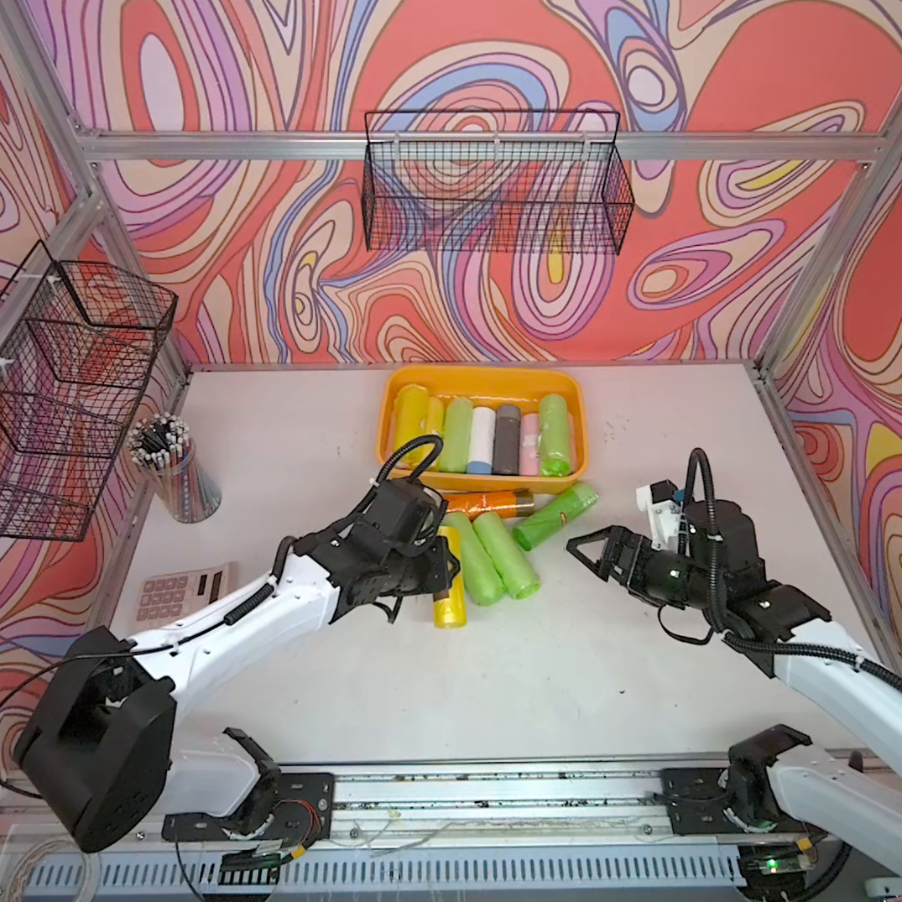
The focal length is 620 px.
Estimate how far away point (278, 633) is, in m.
0.525
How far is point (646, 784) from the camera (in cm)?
77.3
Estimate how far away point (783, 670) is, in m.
0.571
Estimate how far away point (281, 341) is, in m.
1.212
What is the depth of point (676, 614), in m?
0.711
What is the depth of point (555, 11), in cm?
81.1
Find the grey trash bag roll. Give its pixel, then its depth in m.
(508, 421), 1.087 m
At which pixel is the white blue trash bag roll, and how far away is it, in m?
(482, 457), 1.043 m
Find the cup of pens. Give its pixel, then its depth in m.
(164, 452), 0.872 m
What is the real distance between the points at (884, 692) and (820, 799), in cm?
16.0
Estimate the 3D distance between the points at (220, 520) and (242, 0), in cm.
74.1
